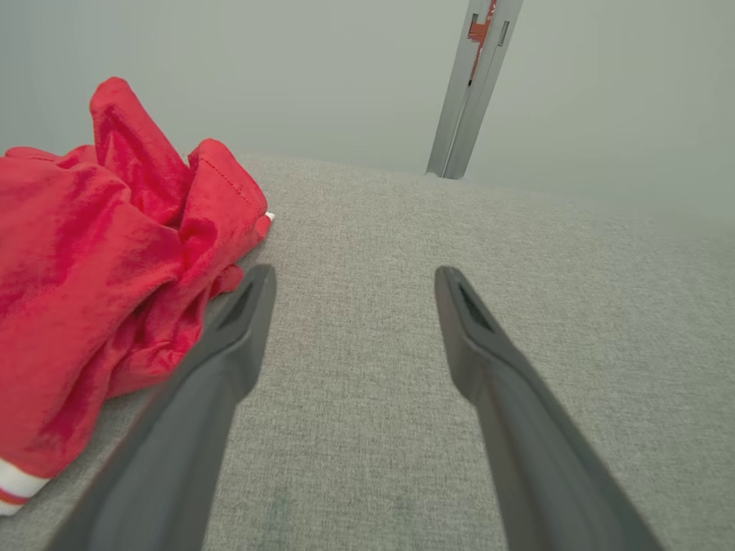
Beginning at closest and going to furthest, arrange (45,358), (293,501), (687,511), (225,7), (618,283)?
(45,358), (293,501), (687,511), (618,283), (225,7)

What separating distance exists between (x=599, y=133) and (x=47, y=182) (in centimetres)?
78.8

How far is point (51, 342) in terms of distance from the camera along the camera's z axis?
0.444ft

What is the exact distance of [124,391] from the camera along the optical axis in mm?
164

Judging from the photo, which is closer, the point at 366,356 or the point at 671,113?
the point at 366,356

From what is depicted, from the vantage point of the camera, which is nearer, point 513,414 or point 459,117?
point 513,414

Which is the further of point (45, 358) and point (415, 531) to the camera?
point (415, 531)

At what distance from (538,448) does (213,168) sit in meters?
0.195

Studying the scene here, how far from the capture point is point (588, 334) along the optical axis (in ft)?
0.831

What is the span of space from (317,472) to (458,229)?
0.729 ft

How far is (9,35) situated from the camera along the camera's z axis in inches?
22.68

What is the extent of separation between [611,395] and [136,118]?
11.53 inches

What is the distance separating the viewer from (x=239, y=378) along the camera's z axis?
0.079 meters

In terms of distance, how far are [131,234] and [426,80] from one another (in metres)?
0.600

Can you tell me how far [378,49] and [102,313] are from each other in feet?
1.977

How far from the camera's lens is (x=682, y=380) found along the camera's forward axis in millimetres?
237

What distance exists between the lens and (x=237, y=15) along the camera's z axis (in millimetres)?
570

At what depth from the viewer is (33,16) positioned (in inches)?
22.08

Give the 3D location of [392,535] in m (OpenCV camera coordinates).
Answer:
(0.010, 0.102, 0.158)

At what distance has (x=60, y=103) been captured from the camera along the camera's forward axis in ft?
2.139

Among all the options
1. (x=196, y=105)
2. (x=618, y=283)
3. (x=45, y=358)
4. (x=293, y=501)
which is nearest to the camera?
(x=45, y=358)

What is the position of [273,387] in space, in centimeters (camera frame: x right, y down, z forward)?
(-4.6, 5.5, 19.3)

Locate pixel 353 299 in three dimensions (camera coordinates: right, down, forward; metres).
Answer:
(-0.008, 0.014, 0.245)
